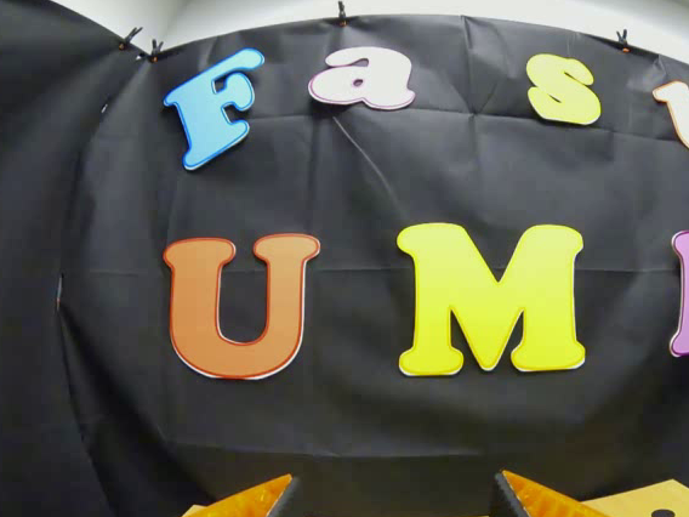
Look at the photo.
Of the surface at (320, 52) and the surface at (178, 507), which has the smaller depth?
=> The surface at (178, 507).
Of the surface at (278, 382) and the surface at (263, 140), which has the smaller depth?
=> The surface at (278, 382).
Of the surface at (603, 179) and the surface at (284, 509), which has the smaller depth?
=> The surface at (284, 509).
